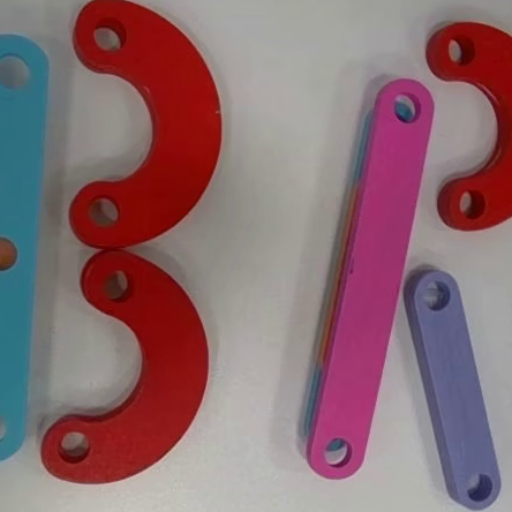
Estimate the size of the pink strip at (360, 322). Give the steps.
True size ≈ 13.1 cm
Edges: (330, 478), (409, 80)
Size in pixels = √((409 − 330)² + (478 − 80)²) = 406 px
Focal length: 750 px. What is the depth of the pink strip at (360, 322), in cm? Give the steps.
Distance = focal length × true size / size in pixels = 750 × 13.1 / 406 = 24.2 cm
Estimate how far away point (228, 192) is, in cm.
23.6
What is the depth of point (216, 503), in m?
0.25
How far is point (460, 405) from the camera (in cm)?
25.6
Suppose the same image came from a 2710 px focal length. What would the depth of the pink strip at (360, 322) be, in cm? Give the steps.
Distance = focal length × true size / size in pixels = 2710 × 13.1 / 406 = 87.4 cm
